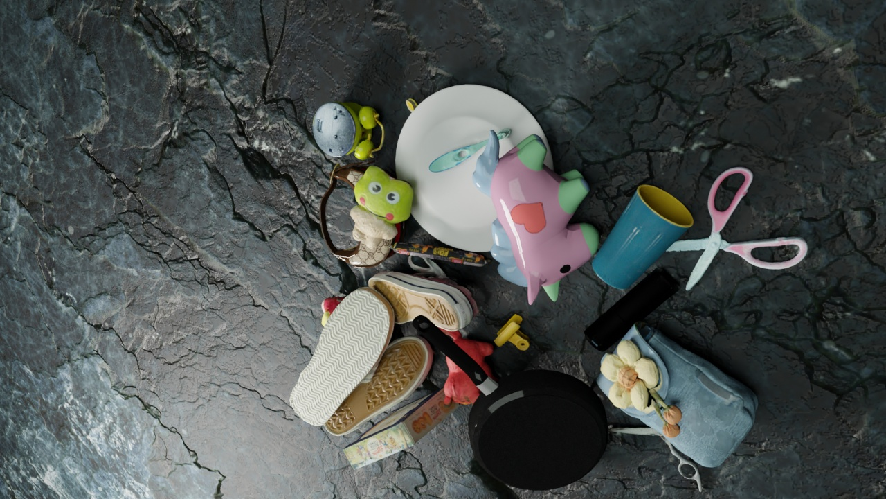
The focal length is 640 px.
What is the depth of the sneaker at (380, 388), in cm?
108.1
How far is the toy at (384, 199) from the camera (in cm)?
93.1
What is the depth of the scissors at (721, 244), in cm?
77.4
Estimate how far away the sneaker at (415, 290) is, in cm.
97.5
